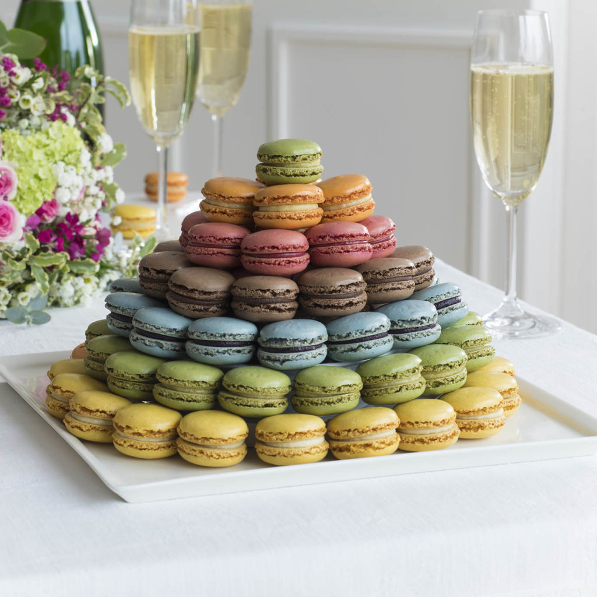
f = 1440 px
Question: Depth of the green macaron located at column 254, row 392 from the viewer?
Answer: around 85.8 cm

Question: How far back from the lens is the orange macaron located at column 288, row 206?
Answer: around 91.7 cm

Question: Can you tell if the spot at pixel column 4, row 371 is closer to the camera than the light blue macaron located at column 222, row 341? (Y/N)
Answer: N

Question: The macaron tower located at column 287, row 336 is how far from the spot at pixel column 216, row 221?
Answer: around 11.6 cm

